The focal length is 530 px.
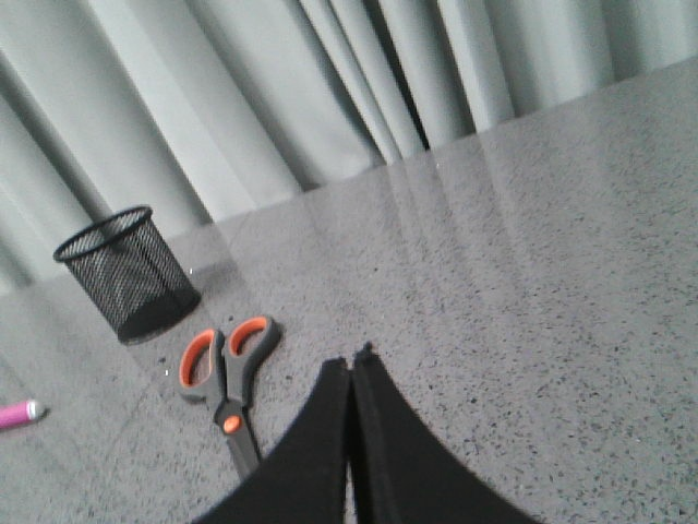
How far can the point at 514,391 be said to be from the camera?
26.5 cm

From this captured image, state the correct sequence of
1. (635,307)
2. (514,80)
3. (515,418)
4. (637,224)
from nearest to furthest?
(515,418) → (635,307) → (637,224) → (514,80)

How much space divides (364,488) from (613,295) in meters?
0.258

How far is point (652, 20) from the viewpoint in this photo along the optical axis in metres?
0.589

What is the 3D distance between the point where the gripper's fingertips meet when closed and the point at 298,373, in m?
0.238

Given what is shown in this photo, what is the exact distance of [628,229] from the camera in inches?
13.57

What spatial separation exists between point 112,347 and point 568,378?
399mm

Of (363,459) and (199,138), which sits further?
(199,138)

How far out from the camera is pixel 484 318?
1.057 ft

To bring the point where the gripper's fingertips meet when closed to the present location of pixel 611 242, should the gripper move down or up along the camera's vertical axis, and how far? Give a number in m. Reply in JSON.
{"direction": "up", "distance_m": 0.037}

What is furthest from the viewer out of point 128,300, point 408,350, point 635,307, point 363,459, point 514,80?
point 514,80

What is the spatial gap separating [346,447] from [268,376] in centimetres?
28.8

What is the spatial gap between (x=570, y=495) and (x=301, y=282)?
0.961ft

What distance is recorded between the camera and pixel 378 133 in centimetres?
66.1

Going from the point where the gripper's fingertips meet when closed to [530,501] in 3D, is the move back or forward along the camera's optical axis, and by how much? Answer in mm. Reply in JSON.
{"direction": "forward", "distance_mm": 96}

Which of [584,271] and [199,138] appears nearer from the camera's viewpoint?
[584,271]

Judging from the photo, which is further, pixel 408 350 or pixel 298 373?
pixel 298 373

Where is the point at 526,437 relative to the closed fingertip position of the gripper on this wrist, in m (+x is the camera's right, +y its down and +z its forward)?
(0.076, 0.051, 0.122)

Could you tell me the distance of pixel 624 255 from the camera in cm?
32.3

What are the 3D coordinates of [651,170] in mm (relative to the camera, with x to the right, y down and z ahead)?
(221, -59, 399)

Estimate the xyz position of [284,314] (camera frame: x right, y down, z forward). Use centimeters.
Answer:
(-5.5, 5.1, 42.3)

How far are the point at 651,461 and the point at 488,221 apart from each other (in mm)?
244

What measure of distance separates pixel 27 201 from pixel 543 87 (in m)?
0.665

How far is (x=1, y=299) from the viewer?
2.484 feet

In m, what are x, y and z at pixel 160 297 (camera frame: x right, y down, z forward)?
(-0.173, 0.042, 0.481)

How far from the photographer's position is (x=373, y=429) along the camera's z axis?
82mm

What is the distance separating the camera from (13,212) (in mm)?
747
